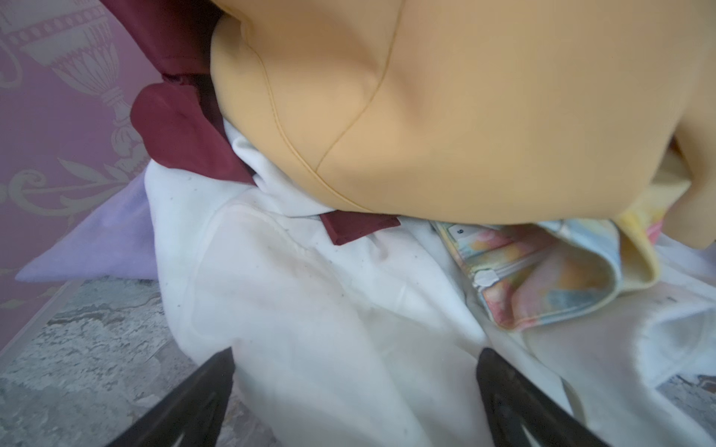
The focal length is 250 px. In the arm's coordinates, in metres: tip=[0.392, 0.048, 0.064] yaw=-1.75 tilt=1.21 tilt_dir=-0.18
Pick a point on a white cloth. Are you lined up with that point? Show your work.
White cloth: pixel (354, 334)
Going straight down, the gripper lands at: (353, 364)
Offset right in the picture ~ 0.000 m
Offset up in the picture ~ 0.007 m
Picture right, in the arm's axes = (cos(yaw), sin(yaw)) = (cos(-1.75), sin(-1.75)) = (-0.178, -0.984)
Picture up, in the arm's axes = (-sin(yaw), cos(yaw)) = (0.984, -0.178)
Move = offset right * picture right + offset up * picture up = 0.000 * (-0.178, -0.984) + 0.007 * (0.984, -0.178) = (0.007, -0.001) m
Goal = tip + move = (0.392, 0.048) + (0.007, -0.001) = (0.399, 0.047) m
Length of the move = sqrt(0.007**2 + (-0.001)**2) = 0.007 m
Lined up (within 0.02 m)? 0.007 < 0.02, so yes
